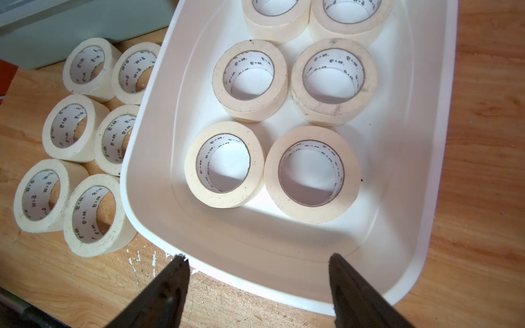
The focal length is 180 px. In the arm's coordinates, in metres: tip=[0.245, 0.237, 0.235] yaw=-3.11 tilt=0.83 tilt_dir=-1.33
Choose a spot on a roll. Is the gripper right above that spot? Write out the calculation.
Roll: pixel (254, 53)
Going straight down, the gripper lands at: (283, 246)
Gap right in the picture ≈ -0.026 m
Gap up in the picture ≈ 0.229 m
Picture right, in the arm's axes = (cos(yaw), sin(yaw)) = (cos(-3.11), sin(-3.11)) = (-1.000, -0.032)
Picture up, in the arm's axes = (-sin(yaw), cos(yaw)) = (0.032, -1.000)
Move = gap right * picture right + gap up * picture up = -0.026 * (-1.000, -0.032) + 0.229 * (0.032, -1.000) = (0.033, -0.228) m
Goal = tip + move = (0.245, 0.237) + (0.033, -0.228) = (0.278, 0.009) m
Distance to move = sqrt(0.033^2 + (-0.228)^2) = 0.230 m
Lined up (within 0.02 m)? 0.230 >= 0.02, so no
